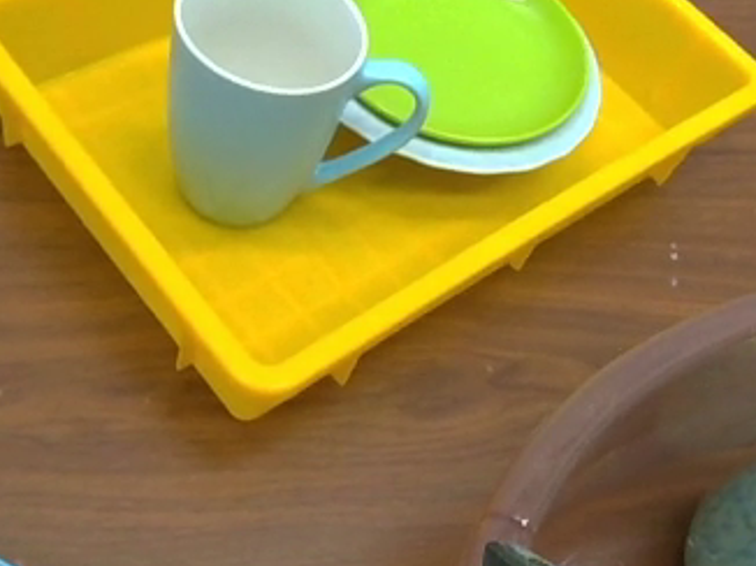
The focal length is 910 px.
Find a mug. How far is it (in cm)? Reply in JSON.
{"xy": [267, 59], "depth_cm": 41.1}
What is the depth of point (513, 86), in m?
0.487
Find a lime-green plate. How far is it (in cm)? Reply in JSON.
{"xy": [490, 35], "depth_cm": 50.3}
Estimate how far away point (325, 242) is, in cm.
46.3
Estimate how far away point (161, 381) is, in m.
0.413
